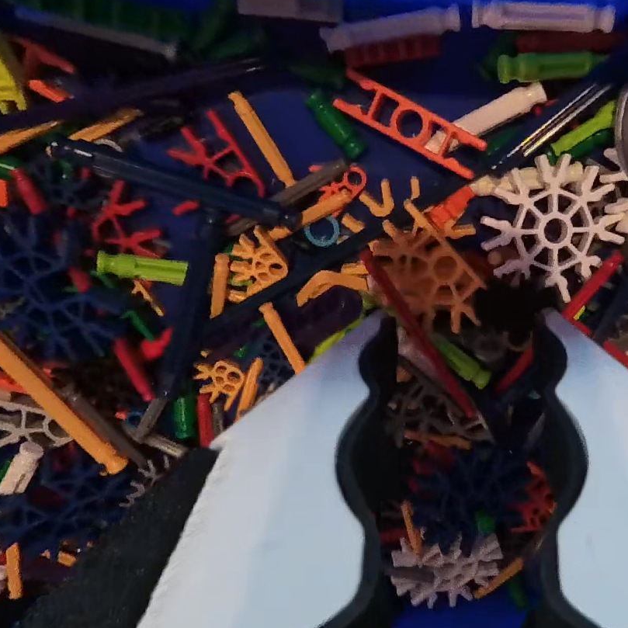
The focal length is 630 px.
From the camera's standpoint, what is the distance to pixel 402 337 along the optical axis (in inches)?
6.81

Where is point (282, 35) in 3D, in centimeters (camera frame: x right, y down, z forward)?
(-0.4, -6.4, 16.1)

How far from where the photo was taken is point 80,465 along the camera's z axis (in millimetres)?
202

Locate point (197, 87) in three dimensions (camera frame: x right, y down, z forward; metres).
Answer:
(-0.024, -0.052, 0.168)

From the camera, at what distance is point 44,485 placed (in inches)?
8.04

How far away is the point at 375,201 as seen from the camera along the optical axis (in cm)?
17.0

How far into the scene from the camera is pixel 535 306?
159 mm

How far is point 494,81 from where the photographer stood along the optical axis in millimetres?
159

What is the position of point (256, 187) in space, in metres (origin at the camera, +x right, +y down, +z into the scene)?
(-0.012, -0.032, 0.176)

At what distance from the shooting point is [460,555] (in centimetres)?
19.4

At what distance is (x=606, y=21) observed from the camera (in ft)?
0.460

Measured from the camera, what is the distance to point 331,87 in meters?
0.166
